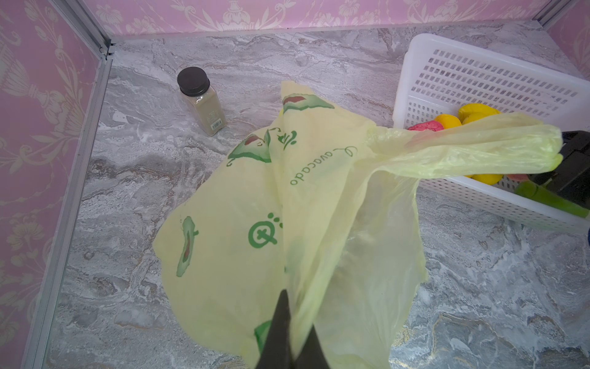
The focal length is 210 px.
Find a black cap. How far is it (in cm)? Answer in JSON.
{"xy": [193, 81], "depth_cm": 30.3}
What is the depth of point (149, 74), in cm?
43.7
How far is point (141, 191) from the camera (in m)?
0.347
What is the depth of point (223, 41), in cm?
48.5
